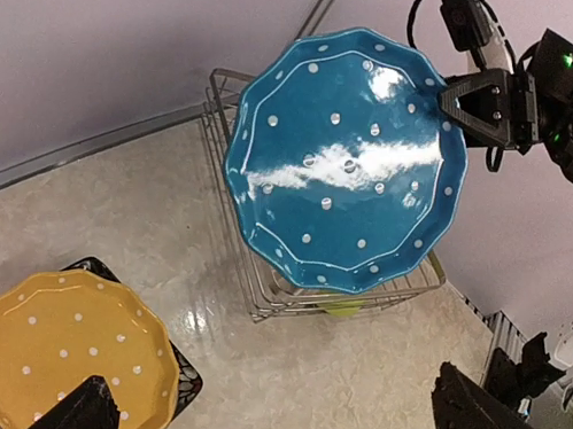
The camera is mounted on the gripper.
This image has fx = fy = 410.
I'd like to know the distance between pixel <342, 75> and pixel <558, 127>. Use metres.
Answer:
0.241 m
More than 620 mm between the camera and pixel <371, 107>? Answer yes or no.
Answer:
No
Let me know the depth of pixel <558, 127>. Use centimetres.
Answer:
33.9 cm
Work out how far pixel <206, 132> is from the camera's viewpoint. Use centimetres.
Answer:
67.7 cm
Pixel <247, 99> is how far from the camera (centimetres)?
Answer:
25.5 cm
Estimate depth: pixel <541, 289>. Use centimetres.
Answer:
73.1 cm
